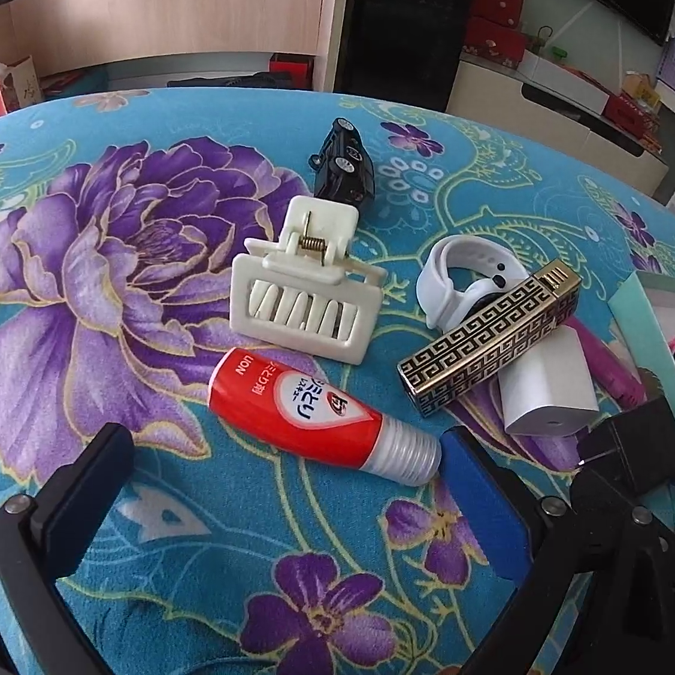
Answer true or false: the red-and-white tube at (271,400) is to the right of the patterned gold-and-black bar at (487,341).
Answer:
false
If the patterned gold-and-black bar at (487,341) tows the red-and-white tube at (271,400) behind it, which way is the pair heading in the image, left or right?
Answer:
right
